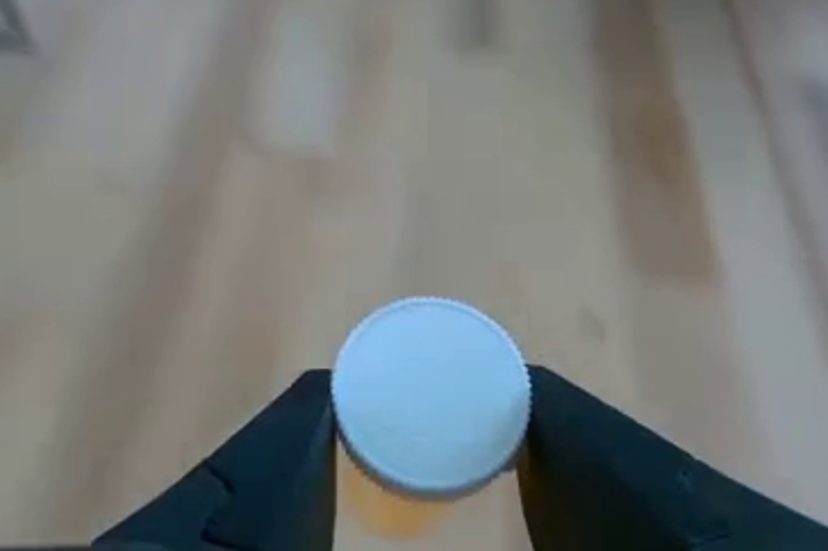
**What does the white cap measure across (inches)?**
1.0 in

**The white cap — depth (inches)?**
3.8 in

